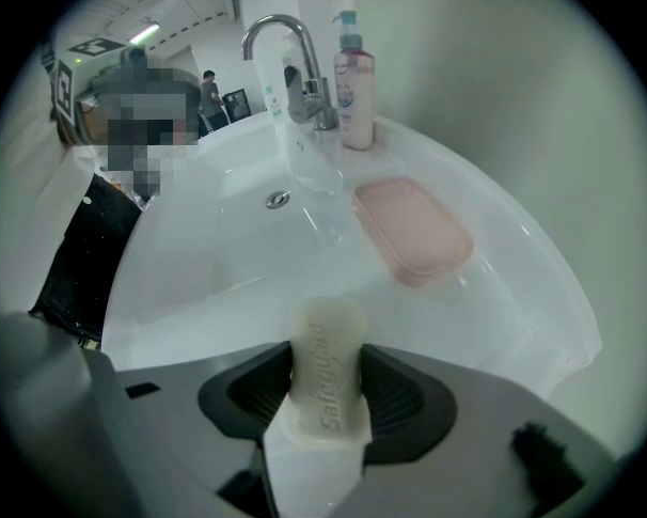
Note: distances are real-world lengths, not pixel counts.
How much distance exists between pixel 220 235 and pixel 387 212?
1.252 ft

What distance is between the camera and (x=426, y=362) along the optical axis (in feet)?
0.194

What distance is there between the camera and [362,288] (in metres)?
0.119

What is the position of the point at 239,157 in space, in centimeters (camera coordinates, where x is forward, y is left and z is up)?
(48.4, 29.6, 36.0)

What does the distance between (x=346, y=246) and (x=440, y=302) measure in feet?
0.299

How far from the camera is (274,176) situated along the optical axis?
0.459 m

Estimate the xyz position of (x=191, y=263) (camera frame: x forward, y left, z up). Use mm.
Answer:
(323, 314, -8)

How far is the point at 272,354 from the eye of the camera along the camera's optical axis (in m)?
0.076

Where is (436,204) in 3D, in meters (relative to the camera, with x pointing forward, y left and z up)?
(0.137, -0.112, 0.055)

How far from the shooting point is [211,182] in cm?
47.3

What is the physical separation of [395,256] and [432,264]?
0.030 metres

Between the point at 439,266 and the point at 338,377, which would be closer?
the point at 338,377

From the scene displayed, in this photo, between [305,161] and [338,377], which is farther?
[305,161]

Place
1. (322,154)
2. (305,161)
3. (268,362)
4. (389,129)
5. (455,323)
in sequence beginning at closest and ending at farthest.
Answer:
(268,362) < (455,323) < (389,129) < (322,154) < (305,161)

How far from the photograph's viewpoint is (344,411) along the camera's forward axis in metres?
0.068

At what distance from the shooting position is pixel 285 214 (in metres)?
0.365

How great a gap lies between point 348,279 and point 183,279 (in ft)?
1.205

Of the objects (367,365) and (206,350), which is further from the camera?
(206,350)

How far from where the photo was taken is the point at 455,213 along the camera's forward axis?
128mm

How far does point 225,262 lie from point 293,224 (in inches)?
6.48

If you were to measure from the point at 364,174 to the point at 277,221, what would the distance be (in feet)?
0.763

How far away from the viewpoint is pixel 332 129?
0.276 metres

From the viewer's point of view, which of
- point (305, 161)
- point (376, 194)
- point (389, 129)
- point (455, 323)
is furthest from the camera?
point (305, 161)
